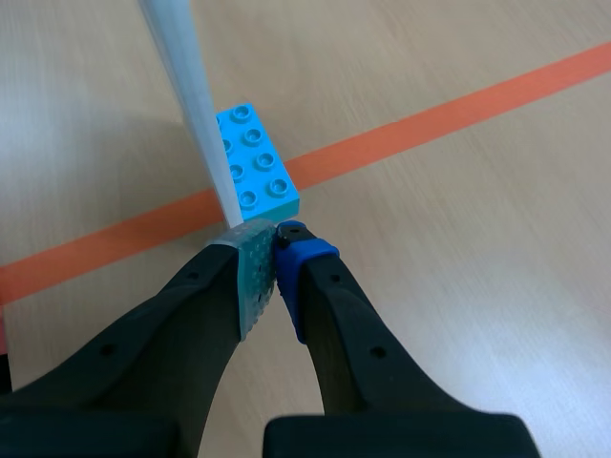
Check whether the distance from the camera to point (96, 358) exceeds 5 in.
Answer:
no
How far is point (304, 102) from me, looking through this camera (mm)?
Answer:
231
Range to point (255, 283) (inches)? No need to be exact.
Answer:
5
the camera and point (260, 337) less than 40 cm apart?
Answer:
yes
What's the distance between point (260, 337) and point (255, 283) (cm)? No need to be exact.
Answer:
7
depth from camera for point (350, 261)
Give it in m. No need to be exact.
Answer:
0.19
